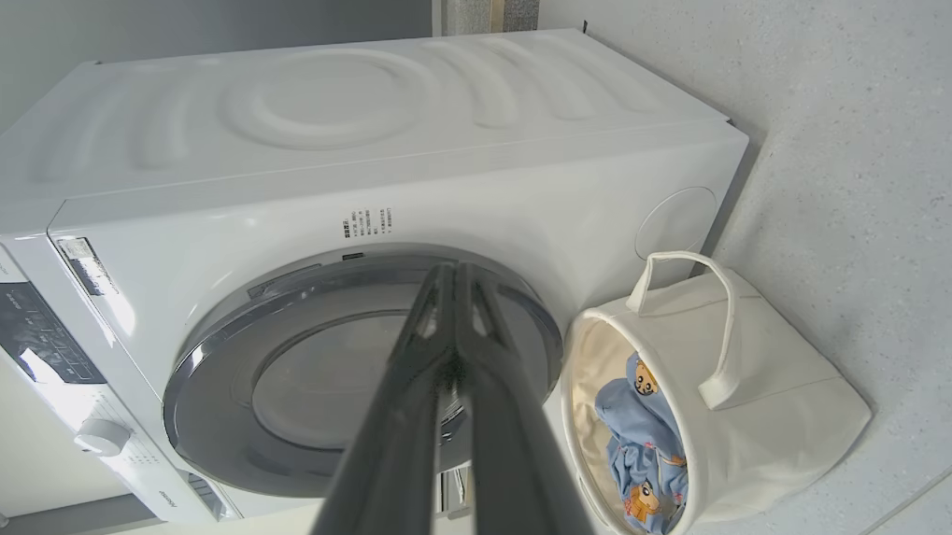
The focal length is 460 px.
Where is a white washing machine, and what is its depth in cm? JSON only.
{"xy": [182, 242], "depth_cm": 43.3}
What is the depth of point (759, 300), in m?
0.558
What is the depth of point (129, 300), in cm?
44.7
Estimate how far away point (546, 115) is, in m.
0.547
